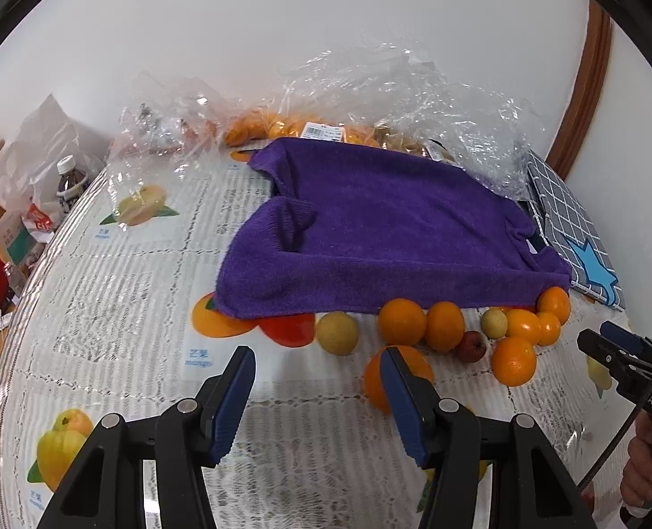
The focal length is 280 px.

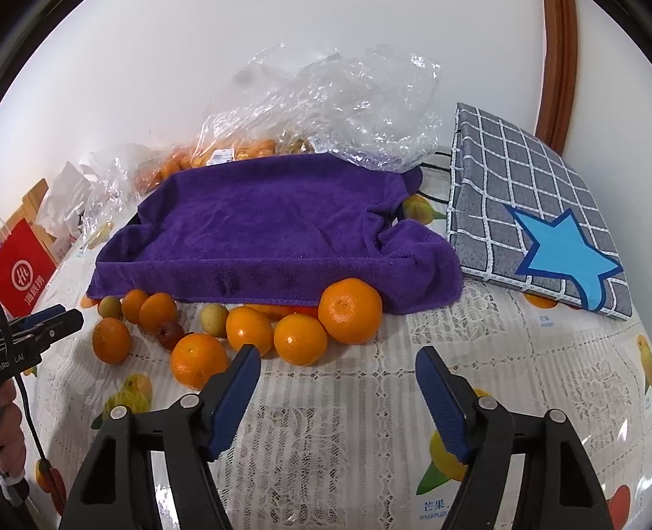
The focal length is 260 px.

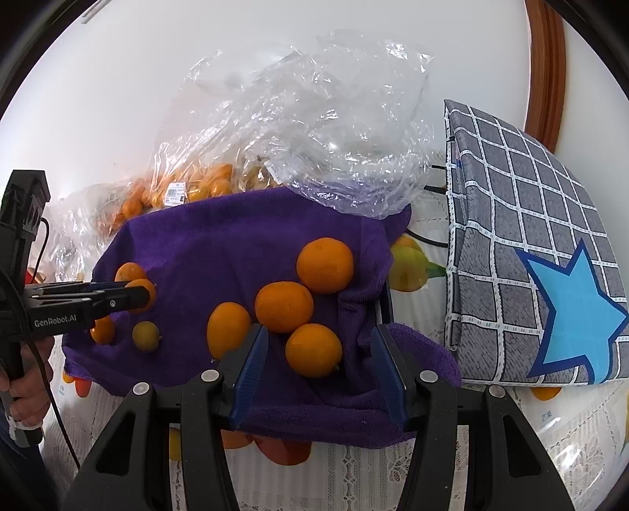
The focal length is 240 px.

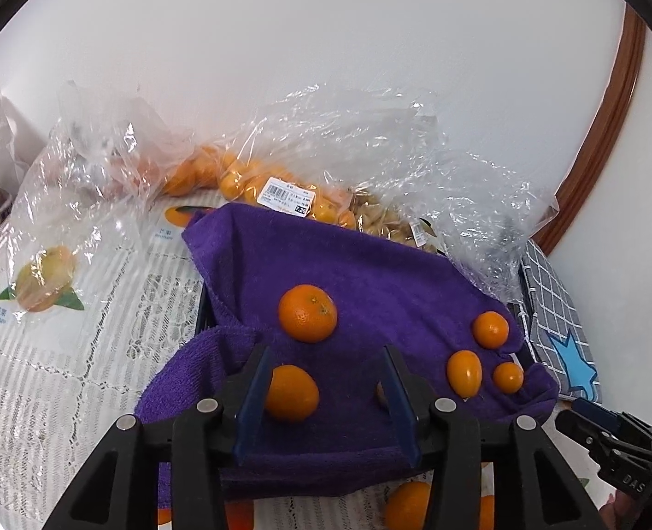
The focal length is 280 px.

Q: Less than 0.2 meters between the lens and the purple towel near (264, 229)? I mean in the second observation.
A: Nope.
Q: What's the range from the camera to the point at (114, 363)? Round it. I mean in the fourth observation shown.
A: 0.13 meters.
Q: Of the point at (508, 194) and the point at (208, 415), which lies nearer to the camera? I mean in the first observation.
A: The point at (208, 415).
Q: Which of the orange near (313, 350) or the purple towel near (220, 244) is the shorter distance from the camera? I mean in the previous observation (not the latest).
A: The orange.
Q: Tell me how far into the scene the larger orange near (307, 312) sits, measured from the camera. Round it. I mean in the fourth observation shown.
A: 0.18 meters.
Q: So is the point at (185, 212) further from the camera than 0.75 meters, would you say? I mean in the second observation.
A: Nope.
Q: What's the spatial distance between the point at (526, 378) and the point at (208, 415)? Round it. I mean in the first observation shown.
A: 0.21 meters.
